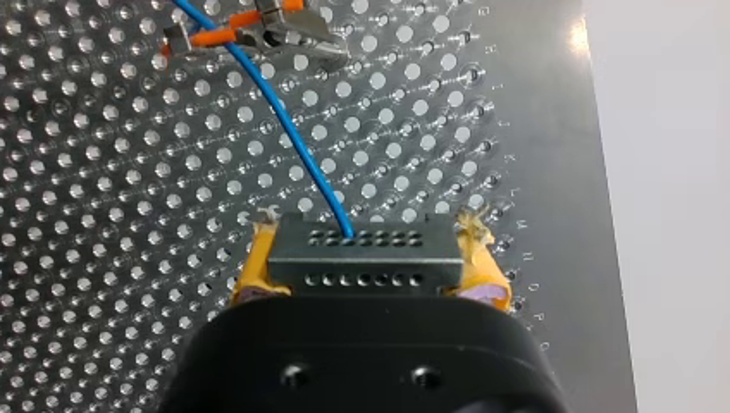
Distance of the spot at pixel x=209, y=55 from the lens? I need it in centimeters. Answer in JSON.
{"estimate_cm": 32.7}
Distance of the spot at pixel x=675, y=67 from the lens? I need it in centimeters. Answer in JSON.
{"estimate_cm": 32.7}
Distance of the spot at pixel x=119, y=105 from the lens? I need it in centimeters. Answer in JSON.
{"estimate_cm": 34.0}
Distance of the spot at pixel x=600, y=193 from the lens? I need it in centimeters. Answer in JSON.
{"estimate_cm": 32.8}
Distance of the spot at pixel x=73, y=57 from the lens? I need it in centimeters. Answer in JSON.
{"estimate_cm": 33.5}
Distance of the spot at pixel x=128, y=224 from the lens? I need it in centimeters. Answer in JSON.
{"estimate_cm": 36.1}
